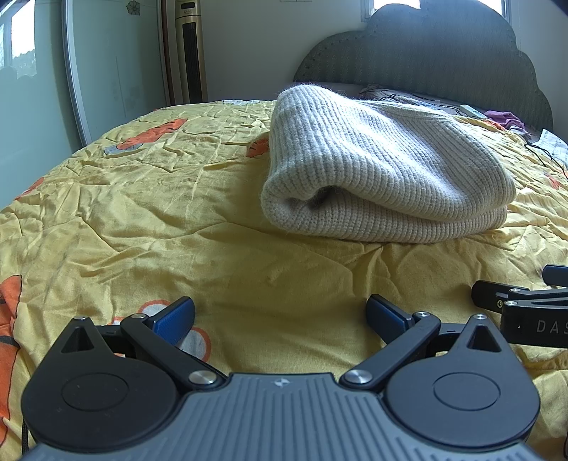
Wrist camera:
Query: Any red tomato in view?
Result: no
Query: Please report the distance between the lens and the spot at column 342, row 56. No need to be exact.
Result: approx. 119 cm
Query: Does the gap between the lens and the headboard at column 443, row 57 exceed 43 cm?
Result: yes
Query: Depth-wise, the folded knit sweater at column 383, row 177 or the spot at column 126, row 138: which comes first?
Result: the folded knit sweater at column 383, row 177
Query: Camera distance of the spot at column 259, row 180? No need to be exact.
Result: approx. 27 cm
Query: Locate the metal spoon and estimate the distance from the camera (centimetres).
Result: can't see any metal spoon
Query: Point to a yellow bedspread, then give the depth in centimetres.
Result: column 141, row 231, 20 cm
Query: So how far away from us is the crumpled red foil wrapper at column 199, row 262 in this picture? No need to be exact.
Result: not visible
